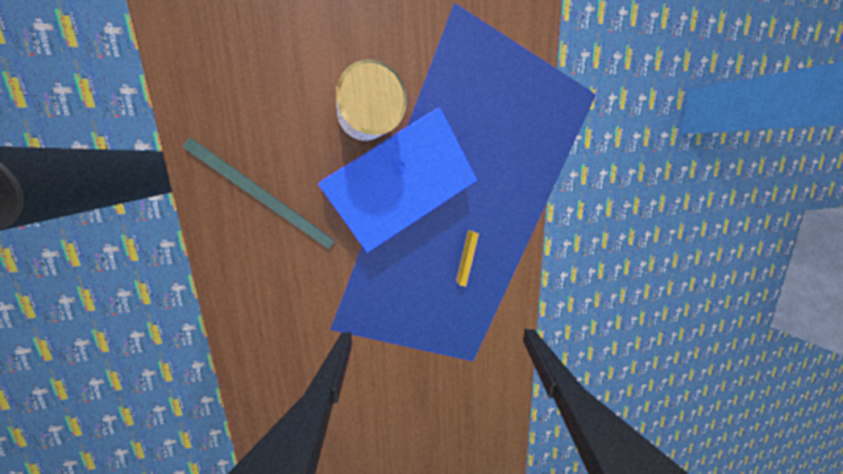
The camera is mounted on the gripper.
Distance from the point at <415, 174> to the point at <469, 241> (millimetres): 140 millimeters
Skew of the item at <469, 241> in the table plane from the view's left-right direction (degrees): 78 degrees
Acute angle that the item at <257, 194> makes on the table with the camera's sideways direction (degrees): 41 degrees
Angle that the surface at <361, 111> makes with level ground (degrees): 0 degrees
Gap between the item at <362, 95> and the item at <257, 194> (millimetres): 123 millimeters
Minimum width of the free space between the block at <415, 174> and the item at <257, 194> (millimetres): 31 millimeters
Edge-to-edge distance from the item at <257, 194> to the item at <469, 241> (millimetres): 195 millimeters
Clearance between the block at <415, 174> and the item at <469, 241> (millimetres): 73 millimeters
